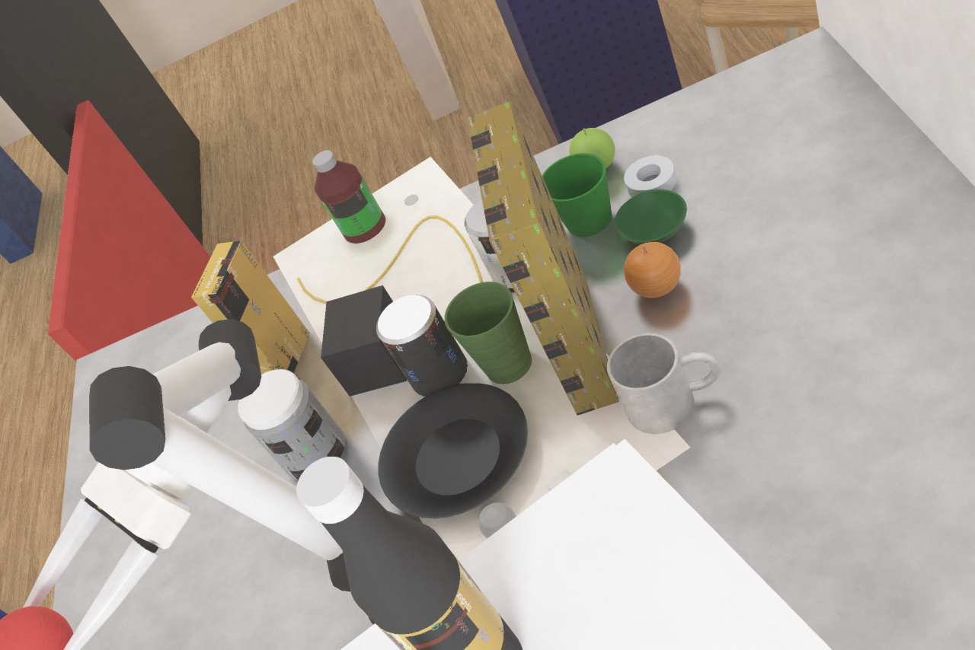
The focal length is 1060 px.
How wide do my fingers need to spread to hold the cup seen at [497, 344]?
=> around 7.2 centimetres
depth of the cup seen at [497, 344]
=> around 117.2 centimetres
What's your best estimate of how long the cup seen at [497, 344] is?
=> around 12.0 centimetres
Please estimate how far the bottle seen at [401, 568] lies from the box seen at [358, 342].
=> around 69.3 centimetres
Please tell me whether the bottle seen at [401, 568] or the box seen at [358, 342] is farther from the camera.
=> the box
